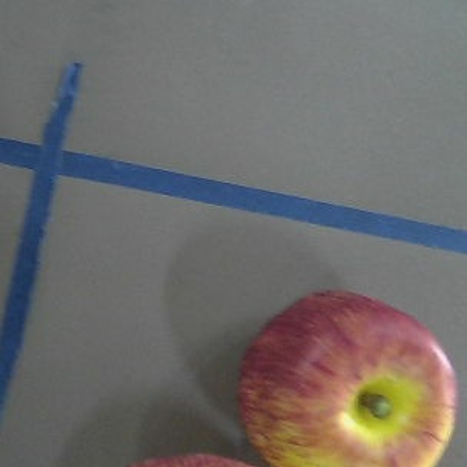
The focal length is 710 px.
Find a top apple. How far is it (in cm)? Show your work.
Position in the image: (347, 383)
Edges: (261, 330), (435, 461)
Apparent size = sqrt((435 - 261)^2 + (461 - 330)^2) = 218 px
Physical size ≈ 7.2 cm
Distance = focal length * physical size / apparent size = 710 * 7.2 / 218 = 23.4 cm
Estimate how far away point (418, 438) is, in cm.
23.7
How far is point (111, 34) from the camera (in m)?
0.281
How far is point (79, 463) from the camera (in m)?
0.276
